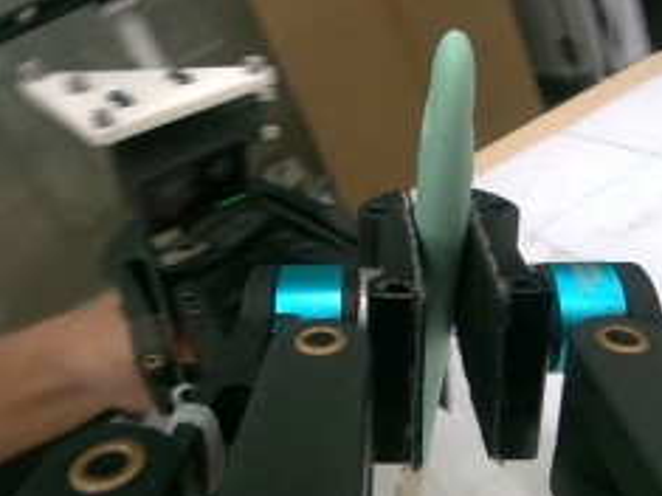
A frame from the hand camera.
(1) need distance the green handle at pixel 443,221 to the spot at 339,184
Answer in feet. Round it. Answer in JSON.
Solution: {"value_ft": 6}
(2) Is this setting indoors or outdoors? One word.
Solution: Indoors
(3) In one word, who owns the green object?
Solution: Unknown
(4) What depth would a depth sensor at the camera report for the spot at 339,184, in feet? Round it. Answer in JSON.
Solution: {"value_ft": 6}
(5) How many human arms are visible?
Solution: Just one
